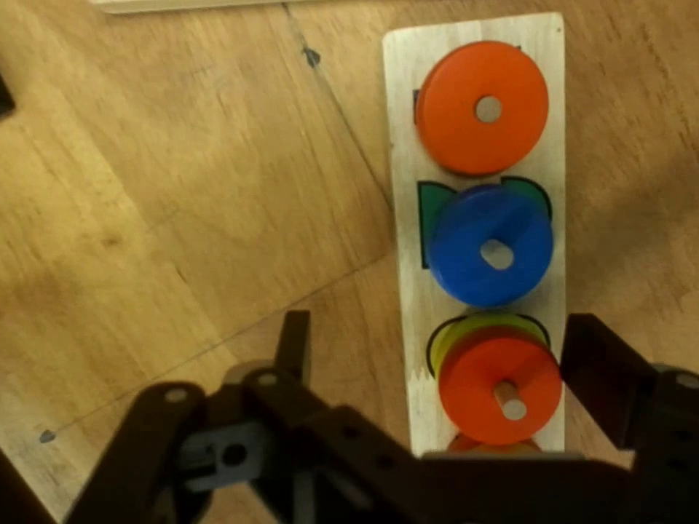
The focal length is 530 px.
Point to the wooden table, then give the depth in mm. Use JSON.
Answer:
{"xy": [237, 181], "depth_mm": 178}

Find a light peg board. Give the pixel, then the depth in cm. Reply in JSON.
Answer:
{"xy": [408, 291], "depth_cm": 17.6}

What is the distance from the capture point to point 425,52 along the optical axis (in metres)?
0.158

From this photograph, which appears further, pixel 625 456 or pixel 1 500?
pixel 625 456

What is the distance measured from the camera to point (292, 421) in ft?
0.325

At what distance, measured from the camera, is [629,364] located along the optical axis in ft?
0.424

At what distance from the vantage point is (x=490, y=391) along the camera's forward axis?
162mm

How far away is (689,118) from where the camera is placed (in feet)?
0.572

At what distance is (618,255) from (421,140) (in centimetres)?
8.1

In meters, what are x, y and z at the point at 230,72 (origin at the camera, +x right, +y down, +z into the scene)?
(-0.038, -0.060, 0.170)

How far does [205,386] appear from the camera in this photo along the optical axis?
0.643ft

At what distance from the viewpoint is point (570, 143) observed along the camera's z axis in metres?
0.176

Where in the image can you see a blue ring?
[461, 255]

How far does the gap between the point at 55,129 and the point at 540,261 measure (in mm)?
160

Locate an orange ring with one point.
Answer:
(476, 393)

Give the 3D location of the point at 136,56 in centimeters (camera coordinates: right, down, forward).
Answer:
(-6.7, -6.5, 16.8)

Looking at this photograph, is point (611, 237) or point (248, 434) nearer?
point (248, 434)

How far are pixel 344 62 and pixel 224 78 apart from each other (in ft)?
0.126

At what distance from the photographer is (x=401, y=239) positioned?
171mm

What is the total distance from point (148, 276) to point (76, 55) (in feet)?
0.244
